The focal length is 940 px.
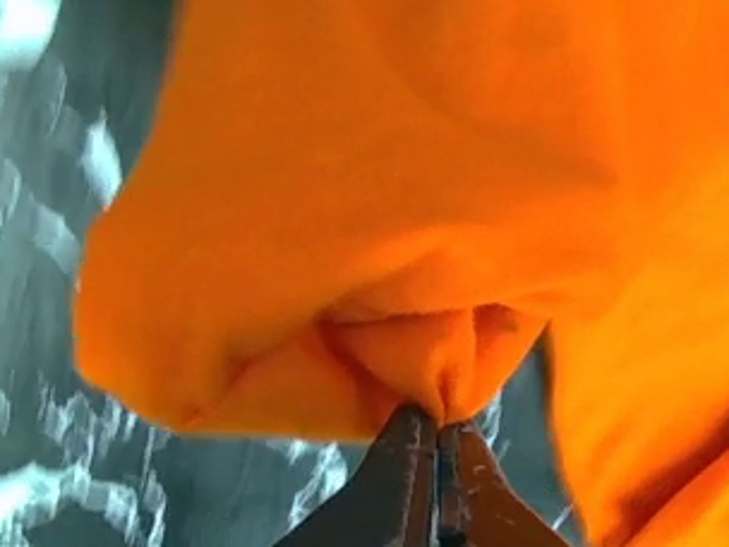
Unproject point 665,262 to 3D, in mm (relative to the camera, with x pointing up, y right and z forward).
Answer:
(3, 90, 274)

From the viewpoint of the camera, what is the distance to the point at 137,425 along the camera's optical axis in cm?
27.1

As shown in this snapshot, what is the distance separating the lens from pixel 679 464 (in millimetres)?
312

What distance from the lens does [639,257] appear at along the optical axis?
26.7 cm

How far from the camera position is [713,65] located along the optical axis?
24.8 centimetres

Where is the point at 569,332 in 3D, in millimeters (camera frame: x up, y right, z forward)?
(-18, 63, 280)

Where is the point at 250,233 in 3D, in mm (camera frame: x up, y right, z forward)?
(7, -20, 173)

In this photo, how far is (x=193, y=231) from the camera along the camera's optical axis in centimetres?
17.5

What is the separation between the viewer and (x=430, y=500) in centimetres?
10.2

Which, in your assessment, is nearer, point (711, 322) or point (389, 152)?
point (389, 152)

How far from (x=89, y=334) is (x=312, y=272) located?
47mm

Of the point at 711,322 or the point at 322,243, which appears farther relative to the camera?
the point at 711,322

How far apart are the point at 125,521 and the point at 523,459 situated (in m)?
0.127

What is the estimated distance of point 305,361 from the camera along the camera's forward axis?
159mm

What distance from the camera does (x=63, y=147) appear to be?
0.777ft

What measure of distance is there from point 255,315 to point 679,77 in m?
0.146

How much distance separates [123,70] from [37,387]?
89 mm

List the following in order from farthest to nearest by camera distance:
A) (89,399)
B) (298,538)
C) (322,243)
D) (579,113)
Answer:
(89,399)
(579,113)
(322,243)
(298,538)

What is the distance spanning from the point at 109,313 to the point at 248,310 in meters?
0.031

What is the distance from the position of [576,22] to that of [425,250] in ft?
0.291

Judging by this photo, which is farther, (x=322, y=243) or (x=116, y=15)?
(x=116, y=15)

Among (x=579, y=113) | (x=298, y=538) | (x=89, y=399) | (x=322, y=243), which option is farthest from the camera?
(x=89, y=399)

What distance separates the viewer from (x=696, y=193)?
260mm
